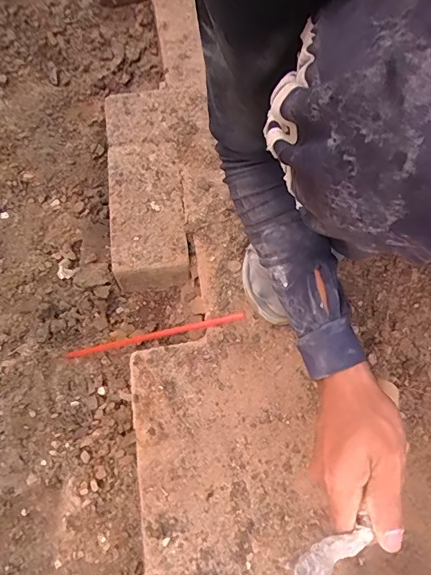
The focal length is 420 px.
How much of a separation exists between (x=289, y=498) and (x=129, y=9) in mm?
910

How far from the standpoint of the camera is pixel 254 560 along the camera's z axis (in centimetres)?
42.4

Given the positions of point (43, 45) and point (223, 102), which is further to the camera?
point (43, 45)

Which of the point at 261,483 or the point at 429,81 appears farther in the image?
the point at 261,483

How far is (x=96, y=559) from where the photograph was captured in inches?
19.44

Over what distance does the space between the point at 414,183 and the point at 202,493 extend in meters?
0.404

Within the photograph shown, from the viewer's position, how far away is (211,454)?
46.4 centimetres

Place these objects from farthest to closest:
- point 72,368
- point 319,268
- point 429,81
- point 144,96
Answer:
point 144,96 → point 72,368 → point 319,268 → point 429,81

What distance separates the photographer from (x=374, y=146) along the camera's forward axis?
147mm

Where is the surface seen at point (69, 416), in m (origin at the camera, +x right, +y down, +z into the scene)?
(-0.193, 0.170, 0.559)

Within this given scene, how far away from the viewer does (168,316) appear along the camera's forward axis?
1.989 feet

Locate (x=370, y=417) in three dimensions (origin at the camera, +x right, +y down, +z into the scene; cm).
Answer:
(11.5, 9.6, 31.1)

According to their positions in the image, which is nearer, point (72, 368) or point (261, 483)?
point (261, 483)

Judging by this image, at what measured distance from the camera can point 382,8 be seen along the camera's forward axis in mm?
147

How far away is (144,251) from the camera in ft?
1.846

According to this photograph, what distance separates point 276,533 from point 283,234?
0.306 metres

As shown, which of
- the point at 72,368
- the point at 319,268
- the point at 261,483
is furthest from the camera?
the point at 72,368

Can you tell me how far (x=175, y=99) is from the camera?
2.194 ft

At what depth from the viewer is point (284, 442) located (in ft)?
1.537

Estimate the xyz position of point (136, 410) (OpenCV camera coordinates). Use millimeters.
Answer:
(-91, 142, 489)

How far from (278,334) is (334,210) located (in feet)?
1.152

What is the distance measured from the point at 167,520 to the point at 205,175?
1.446 feet

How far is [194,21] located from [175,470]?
712mm
